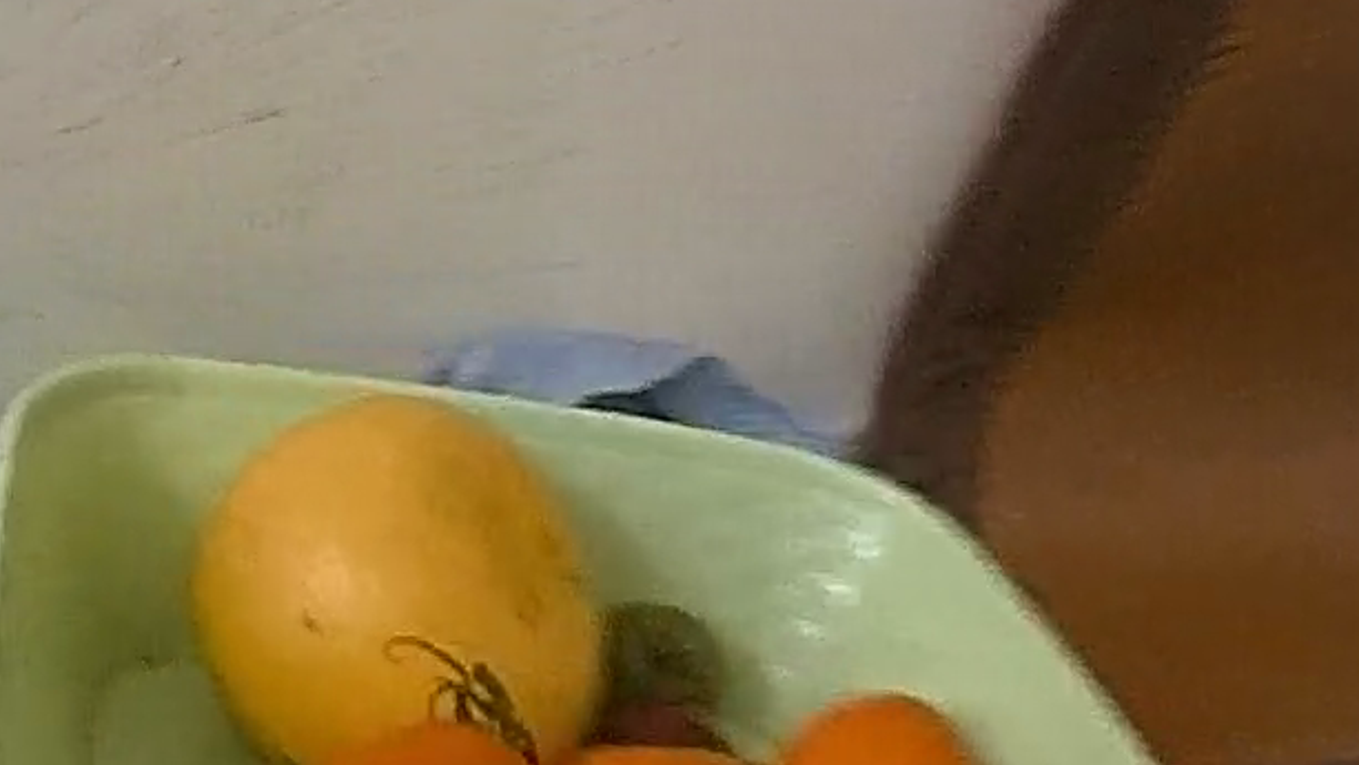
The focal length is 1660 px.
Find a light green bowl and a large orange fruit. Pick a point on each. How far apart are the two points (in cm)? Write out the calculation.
Light green bowl: pixel (836, 584), depth ~ 30.4 cm
Large orange fruit: pixel (393, 575), depth ~ 23.6 cm
Gap across the image ~ 8.1 cm
Depth gap = 30.4 - 23.6 = 6.8 cm
Straight-line distance = sqrt(gap across the image**2 + depth gap**2) = sqrt(8.1**2 + 6.8**2) = 10.6 cm
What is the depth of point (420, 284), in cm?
31.9
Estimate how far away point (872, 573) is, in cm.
30.1
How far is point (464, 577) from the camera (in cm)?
23.9
